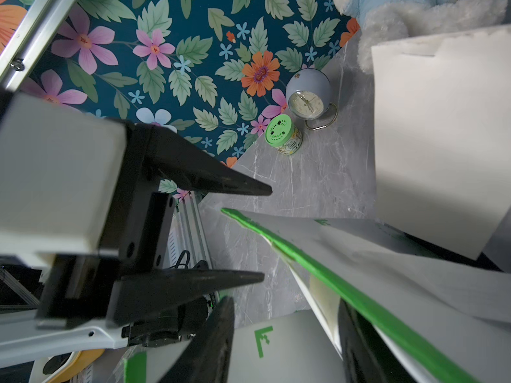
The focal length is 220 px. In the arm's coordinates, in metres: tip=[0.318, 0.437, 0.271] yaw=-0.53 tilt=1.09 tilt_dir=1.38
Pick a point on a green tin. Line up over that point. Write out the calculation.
Green tin: at (283, 133)
Going straight down, the gripper lands at: (386, 316)
Offset right in the picture ≈ -0.117 m
Offset up in the picture ≈ 0.300 m
Picture right, in the arm's axes = (cos(yaw), sin(yaw)) = (cos(-0.53), sin(-0.53)) = (0.863, -0.506)
Picture up, in the arm's axes = (-sin(yaw), cos(yaw)) = (0.506, 0.863)
Move = offset right × picture right + offset up × picture up = -0.117 × (0.863, -0.506) + 0.300 × (0.506, 0.863) = (0.051, 0.318) m
Goal = tip + move = (0.318, 0.437) + (0.051, 0.318) = (0.369, 0.755) m
Length of the move = √(0.051² + 0.318²) = 0.322 m
Lined up before the move (within 0.02 m)? 0.322 ≥ 0.02, so no
